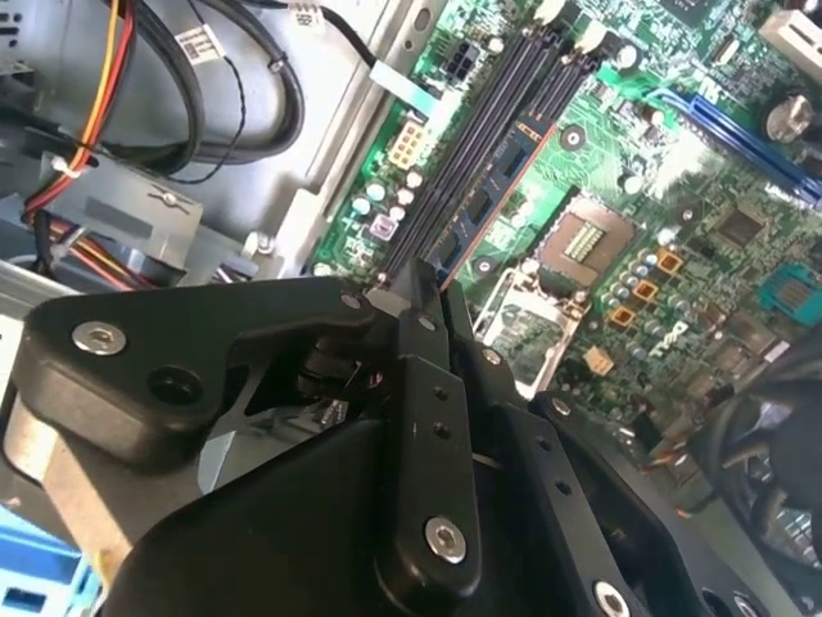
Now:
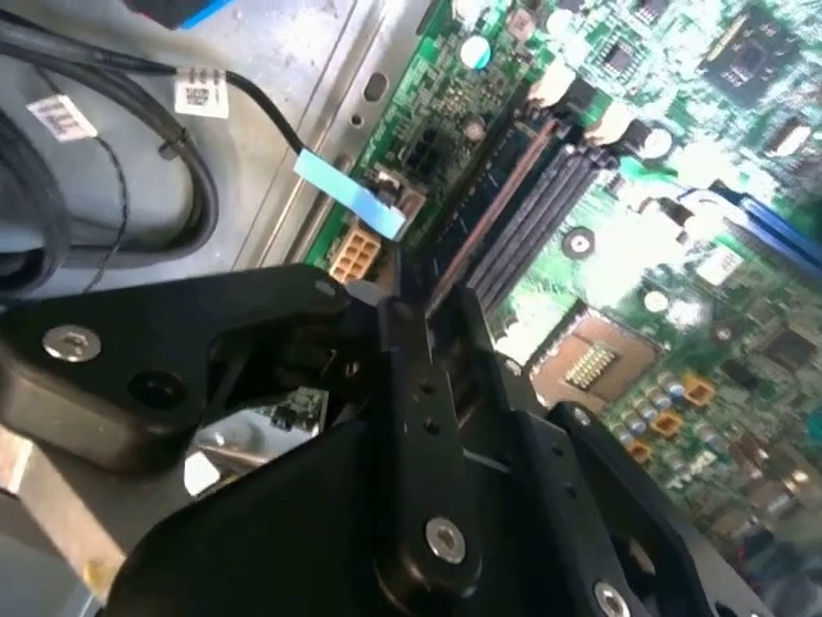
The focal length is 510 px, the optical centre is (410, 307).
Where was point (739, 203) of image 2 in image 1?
[693, 102]
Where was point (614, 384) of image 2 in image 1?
[603, 258]
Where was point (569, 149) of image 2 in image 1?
[564, 59]
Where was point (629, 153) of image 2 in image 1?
[607, 58]
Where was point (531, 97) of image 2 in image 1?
[535, 17]
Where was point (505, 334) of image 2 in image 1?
[517, 213]
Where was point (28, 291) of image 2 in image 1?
[172, 172]
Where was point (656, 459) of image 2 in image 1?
[639, 328]
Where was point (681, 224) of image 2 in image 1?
[649, 120]
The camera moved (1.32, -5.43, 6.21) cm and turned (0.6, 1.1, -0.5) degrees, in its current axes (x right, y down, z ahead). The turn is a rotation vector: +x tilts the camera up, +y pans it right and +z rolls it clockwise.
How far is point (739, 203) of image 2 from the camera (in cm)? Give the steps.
Same point in image 1: (693, 102)
Lens distortion: small
Without the rotation = (693, 102) rotated by (-0.6, -1.1, 0.5) degrees = (681, 113)
Shift in y = 113 - 203 = -90 px
Pixels from centre = 113 - 307 = -194 px
Depth = (focal length * move down - pixels from centre * move ahead) / shift = (510 * (-5.43) - (-194) * 6.21) / (-90) = (-2769.3 - (-1204.74)) / (-90) = -1564.56 / (-90) = 17.4 cm
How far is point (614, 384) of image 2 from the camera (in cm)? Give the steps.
Same point in image 1: (603, 258)
Lens distortion: small
Without the rotation = (603, 258) rotated by (-0.6, -1.1, 0.5) degrees = (592, 265)
Shift in y = 265 - 384 = -119 px
Pixels from centre = 265 - 307 = -42 px
Depth = (focal length * move down - pixels from centre * move ahead) / shift = (510 * (-5.43) - (-42) * 6.21) / (-119) = (-2769.3 - (-260.82)) / (-119) = -2508.48 / (-119) = 21.1 cm
